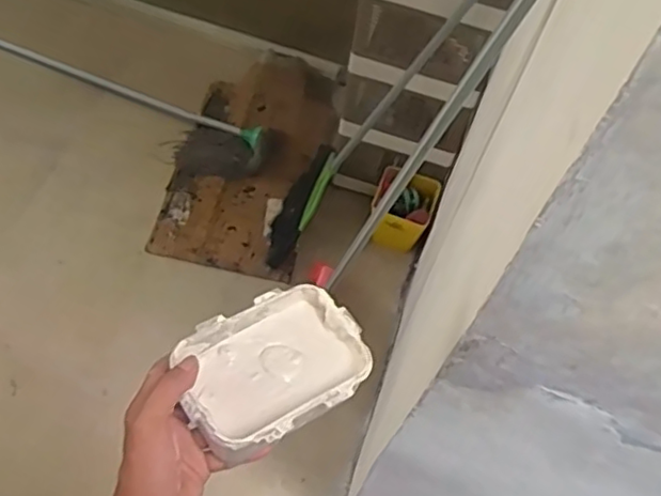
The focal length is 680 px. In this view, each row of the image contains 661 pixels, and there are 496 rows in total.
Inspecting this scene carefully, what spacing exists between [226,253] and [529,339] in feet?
4.183

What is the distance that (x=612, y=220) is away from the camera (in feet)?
1.355

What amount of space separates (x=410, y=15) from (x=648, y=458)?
1.016 m

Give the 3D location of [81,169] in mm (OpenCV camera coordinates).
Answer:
(-688, -217, 1883)

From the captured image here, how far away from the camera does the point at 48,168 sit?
6.043ft

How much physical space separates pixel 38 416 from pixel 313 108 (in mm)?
1124

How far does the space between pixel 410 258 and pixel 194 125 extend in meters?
0.731

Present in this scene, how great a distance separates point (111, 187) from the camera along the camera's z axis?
1.863 metres

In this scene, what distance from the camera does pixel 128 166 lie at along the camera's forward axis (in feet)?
6.272

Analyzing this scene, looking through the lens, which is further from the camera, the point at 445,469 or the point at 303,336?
the point at 445,469

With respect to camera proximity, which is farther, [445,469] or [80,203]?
[80,203]

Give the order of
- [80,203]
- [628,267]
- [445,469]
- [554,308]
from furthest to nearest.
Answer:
[80,203] > [445,469] > [554,308] > [628,267]

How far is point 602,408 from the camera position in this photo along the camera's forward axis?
62.6 cm

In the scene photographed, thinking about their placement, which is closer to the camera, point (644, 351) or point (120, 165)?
point (644, 351)

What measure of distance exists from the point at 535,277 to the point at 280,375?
8.09 inches

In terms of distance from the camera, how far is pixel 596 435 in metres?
0.671

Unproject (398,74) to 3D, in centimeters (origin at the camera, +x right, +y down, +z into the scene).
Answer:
(14.9, -37.7, 148.5)

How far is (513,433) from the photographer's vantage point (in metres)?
0.742

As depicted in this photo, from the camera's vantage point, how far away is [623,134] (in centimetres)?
35.4

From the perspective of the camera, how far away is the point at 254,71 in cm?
204.4

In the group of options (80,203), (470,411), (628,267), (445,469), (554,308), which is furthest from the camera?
(80,203)

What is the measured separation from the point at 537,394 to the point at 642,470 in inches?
6.62

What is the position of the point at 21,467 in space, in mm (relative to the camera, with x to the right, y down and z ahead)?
(-716, 509, 1583)
